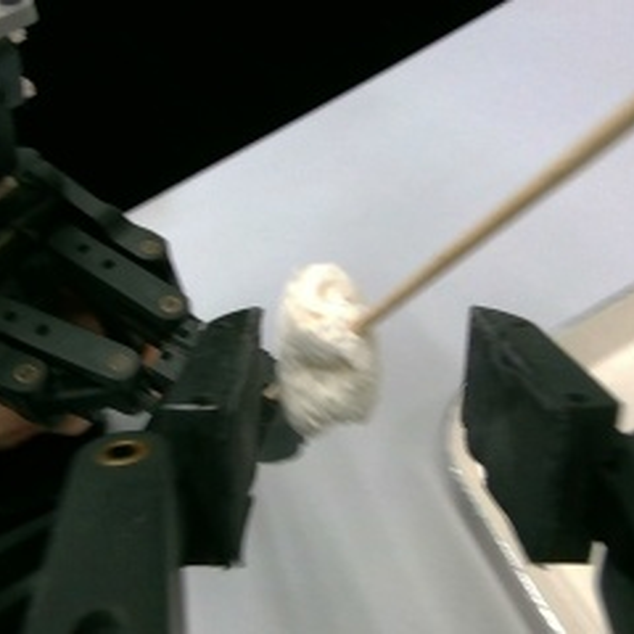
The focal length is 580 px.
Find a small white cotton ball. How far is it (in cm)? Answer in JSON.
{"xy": [326, 355], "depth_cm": 10.6}
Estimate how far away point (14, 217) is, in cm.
16.3
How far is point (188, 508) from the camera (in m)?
0.072
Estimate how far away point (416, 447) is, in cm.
21.0
